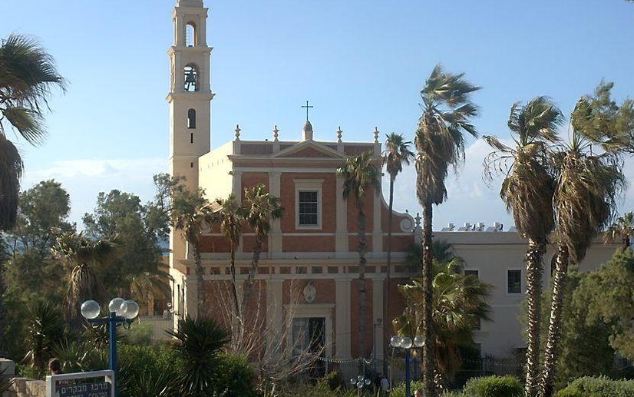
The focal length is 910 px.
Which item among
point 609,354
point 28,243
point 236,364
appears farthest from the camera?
point 28,243

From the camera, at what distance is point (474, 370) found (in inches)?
1488

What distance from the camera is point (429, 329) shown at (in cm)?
2645

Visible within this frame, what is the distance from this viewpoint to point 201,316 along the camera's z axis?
53.9ft

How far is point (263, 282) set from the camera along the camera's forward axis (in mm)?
38278

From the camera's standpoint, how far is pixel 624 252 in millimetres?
32762

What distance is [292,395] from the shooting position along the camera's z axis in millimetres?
18394

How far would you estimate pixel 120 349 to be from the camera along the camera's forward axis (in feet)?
51.1

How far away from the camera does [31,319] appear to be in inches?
694

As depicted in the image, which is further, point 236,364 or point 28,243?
point 28,243

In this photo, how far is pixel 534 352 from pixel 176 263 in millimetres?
21529

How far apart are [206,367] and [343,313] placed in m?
23.9

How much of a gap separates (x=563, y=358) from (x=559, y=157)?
12057mm

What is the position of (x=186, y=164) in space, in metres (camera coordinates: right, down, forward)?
(-6.48, -1.68, 45.15)

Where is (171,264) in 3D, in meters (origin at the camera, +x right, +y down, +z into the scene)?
(-7.31, 3.32, 45.62)

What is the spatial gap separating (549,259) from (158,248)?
1713cm

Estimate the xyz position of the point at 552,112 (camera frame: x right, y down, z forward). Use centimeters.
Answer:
(664, -243, 2551)

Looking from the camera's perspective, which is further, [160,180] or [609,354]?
[160,180]

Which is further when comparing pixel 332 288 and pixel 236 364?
pixel 332 288

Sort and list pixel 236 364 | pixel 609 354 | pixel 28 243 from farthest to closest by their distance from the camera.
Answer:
pixel 28 243, pixel 609 354, pixel 236 364

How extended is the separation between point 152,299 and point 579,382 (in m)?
31.5

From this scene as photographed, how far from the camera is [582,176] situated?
75.4ft

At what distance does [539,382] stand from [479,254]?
15.4m
